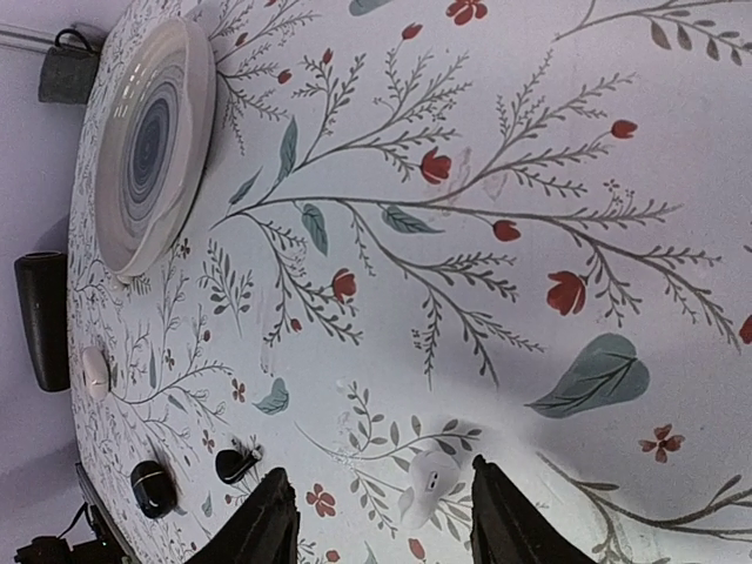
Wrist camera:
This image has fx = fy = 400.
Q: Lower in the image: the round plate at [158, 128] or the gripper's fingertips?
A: the gripper's fingertips
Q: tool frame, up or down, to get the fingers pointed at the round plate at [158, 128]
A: up
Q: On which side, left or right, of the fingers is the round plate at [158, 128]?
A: left
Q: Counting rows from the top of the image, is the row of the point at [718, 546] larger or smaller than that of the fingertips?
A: larger
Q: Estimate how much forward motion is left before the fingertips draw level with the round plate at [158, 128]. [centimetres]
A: 19.4 cm
